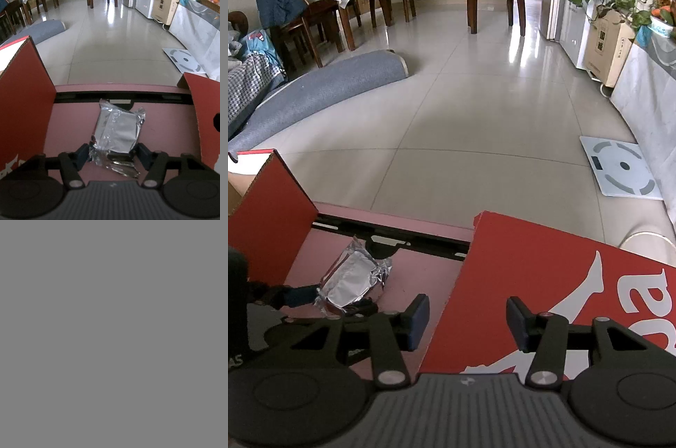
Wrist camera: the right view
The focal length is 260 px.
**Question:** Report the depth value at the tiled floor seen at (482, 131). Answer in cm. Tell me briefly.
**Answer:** Looks like 79.7 cm.

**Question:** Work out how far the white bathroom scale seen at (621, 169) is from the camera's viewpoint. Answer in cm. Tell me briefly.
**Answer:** I'd say 65.9 cm.

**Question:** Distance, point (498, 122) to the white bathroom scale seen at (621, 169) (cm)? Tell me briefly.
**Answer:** They're about 43.4 cm apart.

